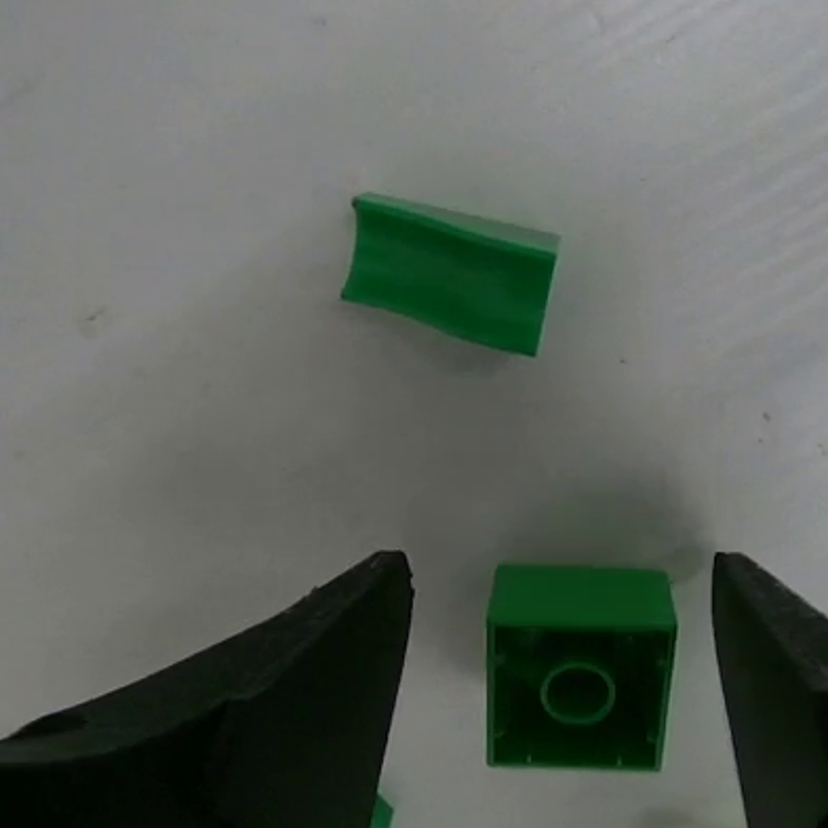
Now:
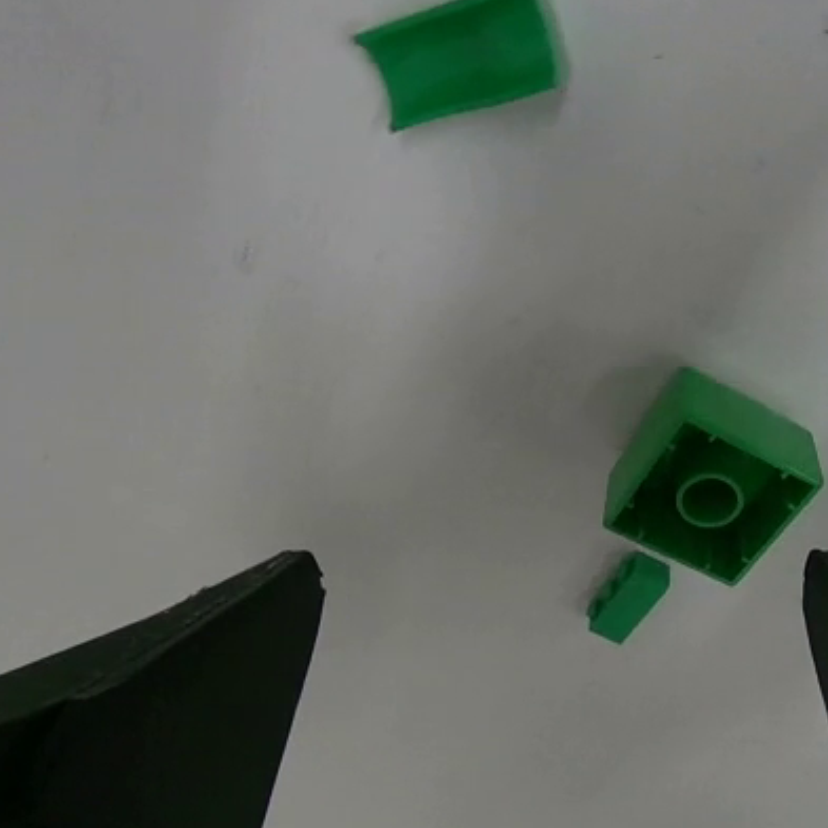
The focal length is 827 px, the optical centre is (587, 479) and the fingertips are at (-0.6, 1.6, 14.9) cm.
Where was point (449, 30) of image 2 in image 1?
[445, 247]
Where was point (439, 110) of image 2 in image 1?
[397, 305]
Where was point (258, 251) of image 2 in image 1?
[108, 322]
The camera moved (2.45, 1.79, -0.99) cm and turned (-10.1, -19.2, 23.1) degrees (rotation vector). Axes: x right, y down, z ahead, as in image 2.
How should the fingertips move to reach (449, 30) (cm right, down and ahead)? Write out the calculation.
Same point in image 1: (445, 247)
Lens distortion: small
Corrected for the turn = (445, 247) rotated by (10.1, 19.2, -23.1) degrees = (604, 112)
Disparity in x = 604 - 449 = 155 px
Pixels from centre = 604 - 587 = 17 px
Depth = (focal length · move right - pixels from centre · move ahead) / disparity = (827 · 2.45 - 17 · (-0.99)) / 155 = (2026.15 - (-16.83)) / 155 = 2042.98 / 155 = 13.2 cm
Right of the camera = (x - centre x) · depth / focal length = (449 - 587) · 13.2 / 827 = -2.2 cm
Down from the camera = (y - centre y) · depth / focal length = (30 - 479) · 13.2 / 827 = -7.2 cm
From the fingertips = (right, down, depth) - fingertips = (-2.2, -7.2, 13.2) - (-0.6, 1.6, 14.9) = (-1.6, -8.8, -1.7) cm
Would closing now pinch that exact spot? no
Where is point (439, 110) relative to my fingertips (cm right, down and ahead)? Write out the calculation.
Same point in image 1: (397, 305)
Lens distortion: small
Corrected for the turn = (397, 305) rotated by (10.1, 19.2, -23.1) degrees = (585, 193)
Disparity in x = 585 - 439 = 146 px
Pixels from centre = 585 - 587 = -2 px
Depth = (focal length · move right - pixels from centre · move ahead) / disparity = (827 · 2.45 - (-2) · (-0.99)) / 146 = (2026.15 - 1.98) / 146 = 2024.17 / 146 = 13.9 cm
Right of the camera = (x - centre x) · depth / focal length = (439 - 587) · 13.9 / 827 = -2.5 cm
Down from the camera = (y - centre y) · depth / focal length = (110 - 479) · 13.9 / 827 = -6.2 cm
From the fingertips = (right, down, depth) - fingertips = (-2.5, -6.2, 13.9) - (-0.6, 1.6, 14.9) = (-1.9, -7.8, -1.0) cm
Would closing now pinch that exact spot? no
